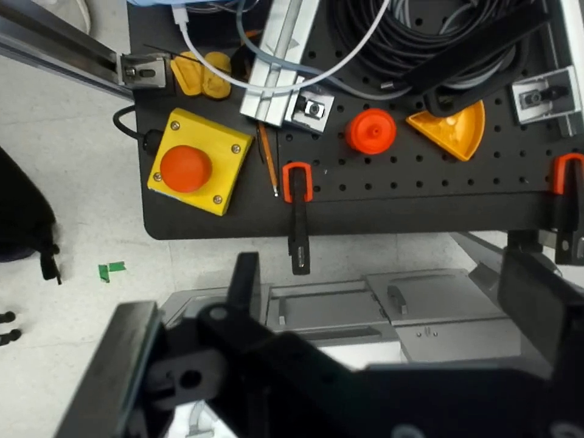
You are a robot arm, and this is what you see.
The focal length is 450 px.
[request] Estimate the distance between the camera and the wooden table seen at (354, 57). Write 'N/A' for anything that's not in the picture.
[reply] N/A
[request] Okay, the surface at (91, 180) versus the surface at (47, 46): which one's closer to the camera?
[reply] the surface at (47, 46)
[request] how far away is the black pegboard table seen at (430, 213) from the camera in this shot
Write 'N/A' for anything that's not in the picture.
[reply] 464 millimetres
